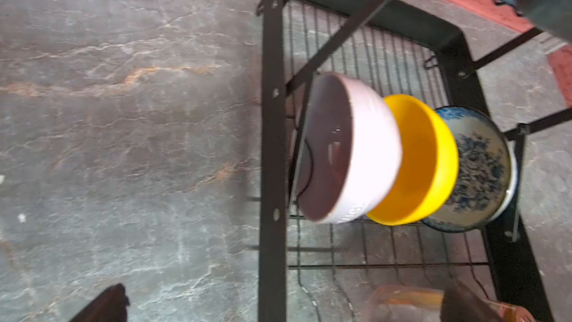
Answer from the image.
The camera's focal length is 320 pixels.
Prompt: Are the jaws located left of the blue-white bowl at (478, 200) in this frame?
Response: Yes.

Prompt: What lateral direction in this image must the yellow bowl at (428, 173) travel to become aligned with the gripper?
Response: left

